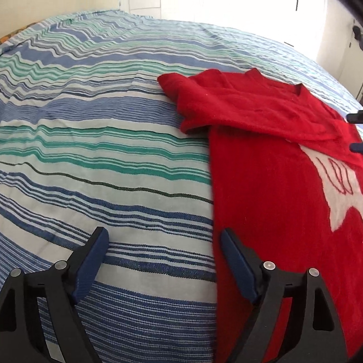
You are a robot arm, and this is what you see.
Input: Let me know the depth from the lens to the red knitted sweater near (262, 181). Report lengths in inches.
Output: 5.3 in.
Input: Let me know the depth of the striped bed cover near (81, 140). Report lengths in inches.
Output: 6.1 in.
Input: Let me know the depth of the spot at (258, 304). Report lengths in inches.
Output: 2.1 in.
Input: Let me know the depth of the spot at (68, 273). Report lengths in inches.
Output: 2.3 in.
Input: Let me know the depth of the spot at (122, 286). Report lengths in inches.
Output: 3.4 in.
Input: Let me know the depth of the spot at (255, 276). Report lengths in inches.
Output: 2.6 in.
